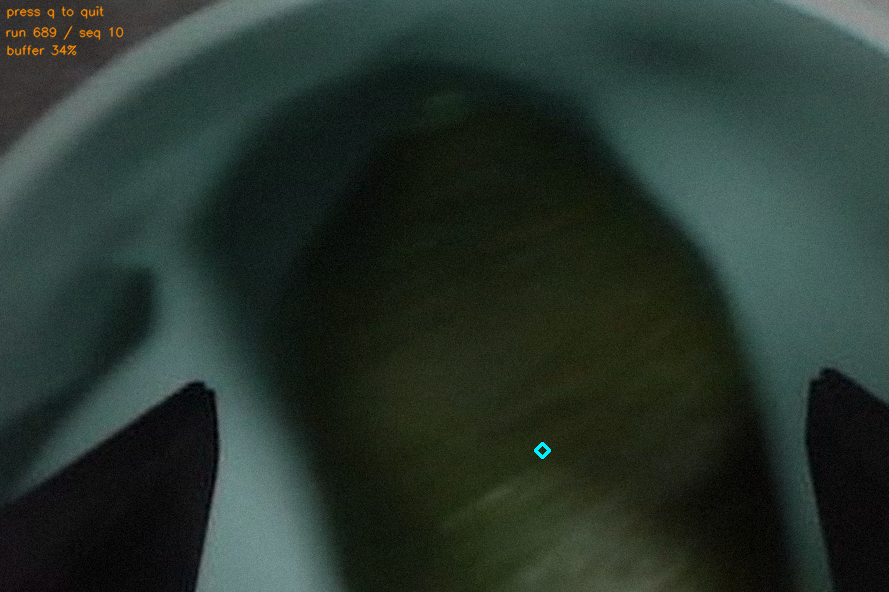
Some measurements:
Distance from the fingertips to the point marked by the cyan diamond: 1.3 cm.
